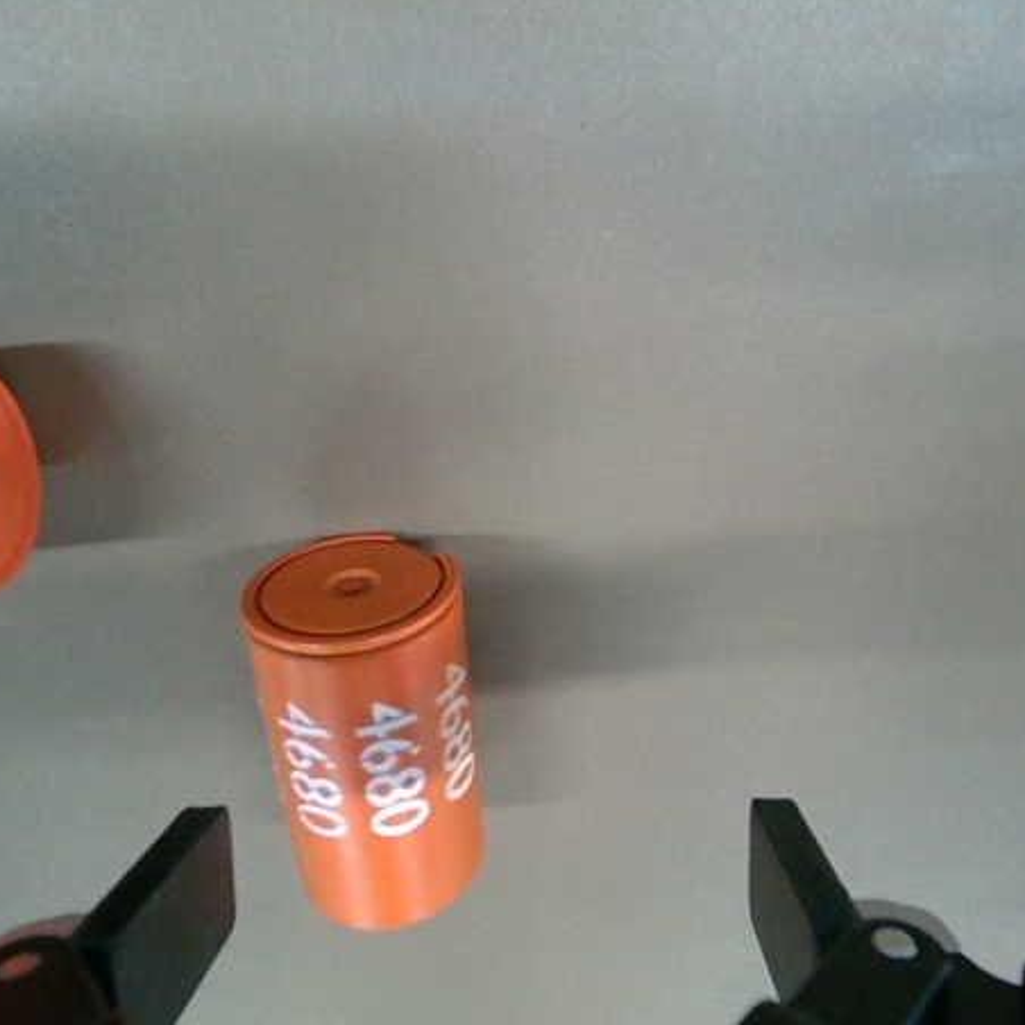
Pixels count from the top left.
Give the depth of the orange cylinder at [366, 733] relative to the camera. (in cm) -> 17.5 centimetres.
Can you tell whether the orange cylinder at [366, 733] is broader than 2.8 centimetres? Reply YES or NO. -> YES
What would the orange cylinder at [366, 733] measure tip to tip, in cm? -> 8.9 centimetres end to end.
